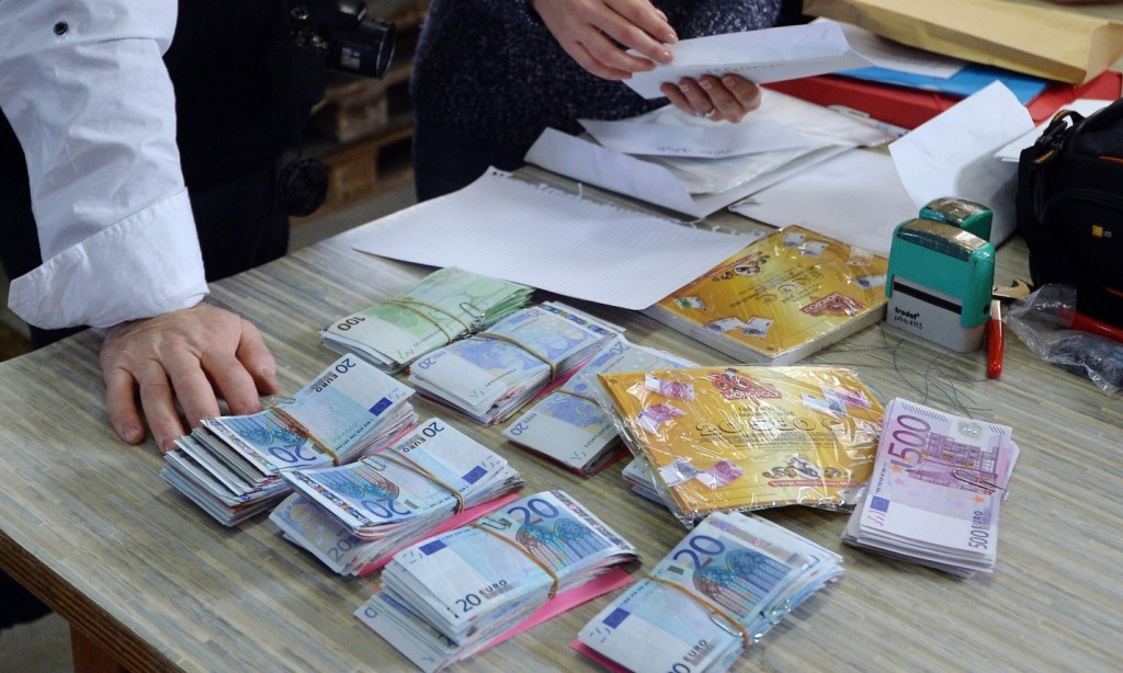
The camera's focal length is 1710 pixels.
Input: What's nearer the camera in this picture, the blue folder seen at (956, 81) or the 100 euro banknote seen at (426, 317)?
Output: the 100 euro banknote
Input: What's nearer the camera in this picture, pixel (1080, 319) or pixel (338, 559)?
Output: pixel (338, 559)
Input: What's nearer the camera in this picture, pixel (910, 58) or pixel (846, 545)?
Output: pixel (846, 545)
Input: please estimate depth for the plastic wrapping seen at (747, 435)
Output: approx. 1.13 metres
Input: I want to know how far the white coat cuff is from the camera.
Output: approx. 1.21 metres
